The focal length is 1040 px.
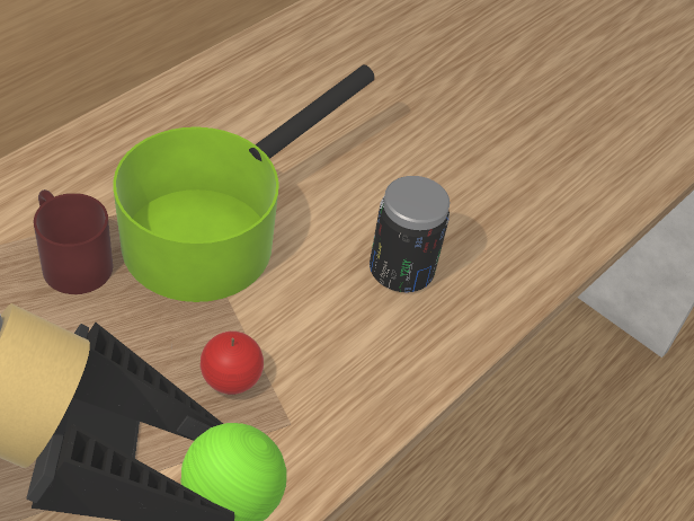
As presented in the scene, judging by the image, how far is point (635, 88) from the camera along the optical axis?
1403 millimetres

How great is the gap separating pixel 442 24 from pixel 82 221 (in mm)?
620

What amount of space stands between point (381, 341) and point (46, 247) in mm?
353

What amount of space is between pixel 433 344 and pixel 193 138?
343 millimetres

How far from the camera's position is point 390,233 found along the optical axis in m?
1.062

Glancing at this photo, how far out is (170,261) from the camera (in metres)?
1.037

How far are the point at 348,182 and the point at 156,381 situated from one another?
2.171 ft

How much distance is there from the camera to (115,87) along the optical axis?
1706 millimetres

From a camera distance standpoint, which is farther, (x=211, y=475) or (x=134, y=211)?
(x=134, y=211)

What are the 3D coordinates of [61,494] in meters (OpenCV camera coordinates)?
(-0.140, 0.115, 0.506)

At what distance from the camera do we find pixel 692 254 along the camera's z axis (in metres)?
1.813

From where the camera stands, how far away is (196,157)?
1.151 metres

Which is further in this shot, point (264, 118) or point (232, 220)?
point (264, 118)

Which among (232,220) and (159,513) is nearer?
(159,513)

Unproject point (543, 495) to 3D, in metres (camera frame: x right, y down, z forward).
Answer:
(0.335, 0.401, 1.771)

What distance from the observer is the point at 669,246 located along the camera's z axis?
6.033 ft

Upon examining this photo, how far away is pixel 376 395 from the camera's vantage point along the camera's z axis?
1.034 meters
